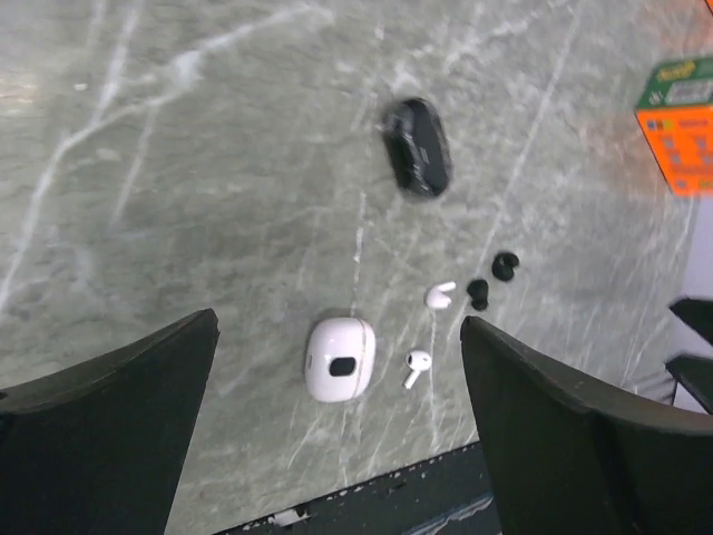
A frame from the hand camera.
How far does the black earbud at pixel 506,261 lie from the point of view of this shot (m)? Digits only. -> 0.371
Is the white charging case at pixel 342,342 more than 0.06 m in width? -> no
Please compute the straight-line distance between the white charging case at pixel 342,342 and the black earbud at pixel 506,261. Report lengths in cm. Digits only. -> 18.1
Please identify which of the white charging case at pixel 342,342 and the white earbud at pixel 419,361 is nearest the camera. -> white charging case
